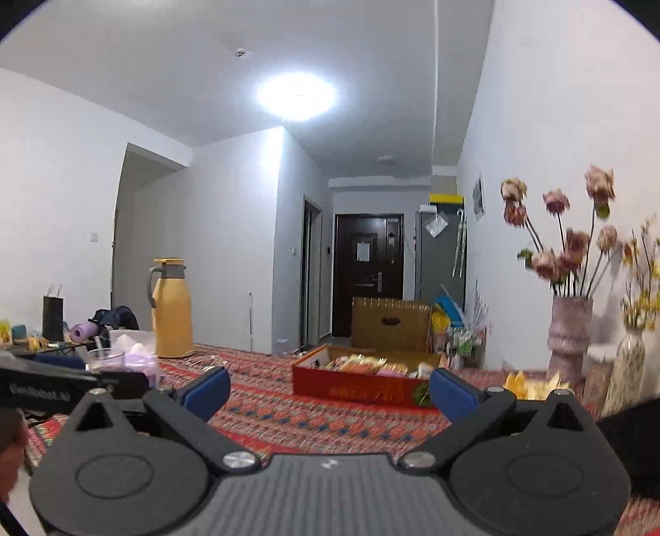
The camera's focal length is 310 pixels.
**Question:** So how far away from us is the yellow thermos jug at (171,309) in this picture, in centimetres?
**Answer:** Measured from the camera, the yellow thermos jug at (171,309) is 84.3 centimetres away.

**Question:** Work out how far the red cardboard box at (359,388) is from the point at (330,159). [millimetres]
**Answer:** The point at (330,159) lies at a distance from the red cardboard box at (359,388) of about 4050 millimetres.

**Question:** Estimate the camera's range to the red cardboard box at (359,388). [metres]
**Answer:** From the lens, the red cardboard box at (359,388) is about 0.599 metres away.

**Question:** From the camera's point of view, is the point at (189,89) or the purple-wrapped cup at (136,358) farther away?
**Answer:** Comparing the point at (189,89) and the purple-wrapped cup at (136,358), the more distant object is the point at (189,89).

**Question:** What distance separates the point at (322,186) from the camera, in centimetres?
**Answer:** In this image, the depth of the point at (322,186) is roughly 455.4 centimetres.

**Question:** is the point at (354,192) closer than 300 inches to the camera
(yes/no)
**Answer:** yes

